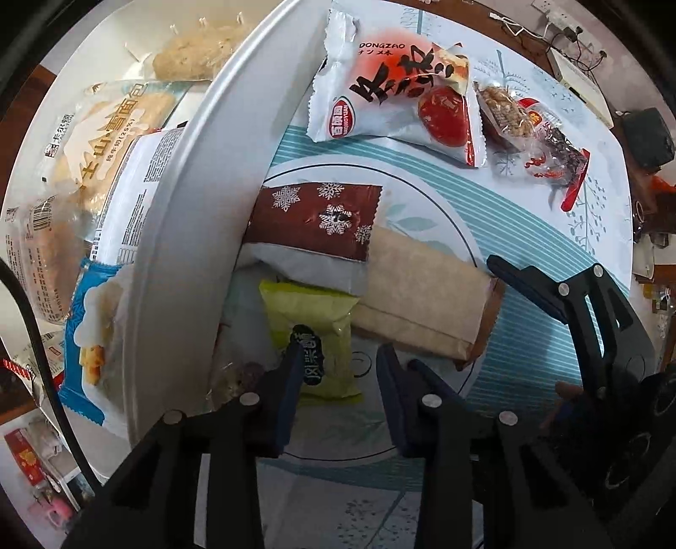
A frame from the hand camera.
1. Depth estimate for the green snack packet at pixel (313, 333), please. Give it in cm.
12 centimeters
2. How far away does the brown snowflake packet at pixel (317, 219) sit from the point where this was shot? Give it in cm.
12 centimeters
3. Calculate the distance from the green snack packet at pixel (313, 333) to the white bin at pixel (203, 177). Give it in cm.
8 centimeters
4. what is distance of the spot at pixel (112, 298) to the camera
Give it in cm.
8 centimeters
5. I'd like the distance from the camera to the white bin at pixel (203, 177). Give it in cm.
7 centimeters
6. Which has the larger distance to the camera, the spot at pixel (302, 150) or the spot at pixel (134, 413)?
The spot at pixel (302, 150)
7. What's the camera depth reading for the spot at pixel (397, 221)? Give it in cm.
15 centimeters
